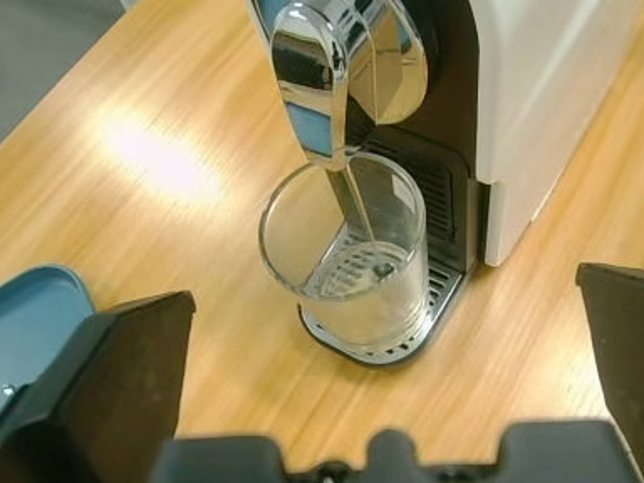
### Is it the case that point column 17, row 114 is closer to the camera than point column 290, row 405?
no

### Is it the case that point column 374, row 181 is closer to the camera than point column 113, row 287?
yes

### Is it the case that point column 133, row 388 is closer to the camera than point column 257, row 314?
yes

### Range to point column 633, row 250? Use mm. Tell me briefly.
Point column 633, row 250 sits about 283 mm away.

